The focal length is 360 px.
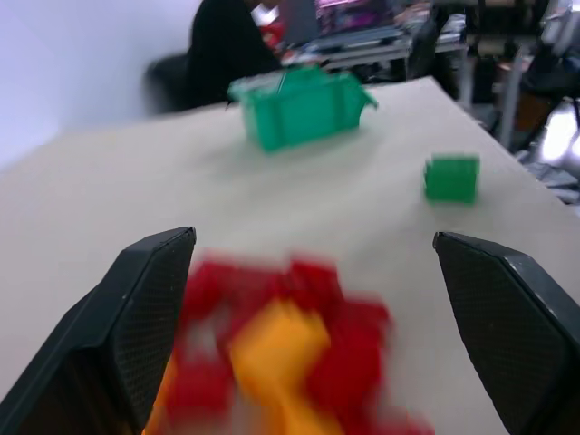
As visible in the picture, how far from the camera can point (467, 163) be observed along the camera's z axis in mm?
279

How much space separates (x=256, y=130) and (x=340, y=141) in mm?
103

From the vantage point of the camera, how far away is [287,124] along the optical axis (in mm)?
436

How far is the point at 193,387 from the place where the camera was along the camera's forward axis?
0.537ft

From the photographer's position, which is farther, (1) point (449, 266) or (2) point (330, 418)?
(2) point (330, 418)

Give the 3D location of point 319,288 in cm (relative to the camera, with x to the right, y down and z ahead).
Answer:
(1.7, 3.9, 20.1)

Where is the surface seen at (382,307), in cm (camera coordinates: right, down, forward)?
(4.9, 4.7, 18.7)

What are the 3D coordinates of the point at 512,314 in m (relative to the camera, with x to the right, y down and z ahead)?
(0.043, 0.018, 0.068)

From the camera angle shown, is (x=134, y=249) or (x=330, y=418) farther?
(x=330, y=418)

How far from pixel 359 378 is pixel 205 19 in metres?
0.954

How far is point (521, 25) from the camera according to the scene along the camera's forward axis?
270 mm

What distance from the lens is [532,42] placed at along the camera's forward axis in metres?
0.272

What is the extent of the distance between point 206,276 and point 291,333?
2.94 inches

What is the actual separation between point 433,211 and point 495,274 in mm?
219

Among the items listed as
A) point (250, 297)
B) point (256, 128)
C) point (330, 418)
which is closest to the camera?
point (330, 418)

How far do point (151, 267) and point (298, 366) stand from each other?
0.109 meters

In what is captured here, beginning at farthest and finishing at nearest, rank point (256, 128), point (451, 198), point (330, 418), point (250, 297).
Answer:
point (256, 128), point (451, 198), point (250, 297), point (330, 418)

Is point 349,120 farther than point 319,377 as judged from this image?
Yes

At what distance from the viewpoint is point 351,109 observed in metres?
0.452

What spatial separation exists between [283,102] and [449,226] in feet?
0.807

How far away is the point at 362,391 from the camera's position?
0.152 m

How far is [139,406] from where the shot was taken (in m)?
0.065

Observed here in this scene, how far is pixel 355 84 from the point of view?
431 millimetres
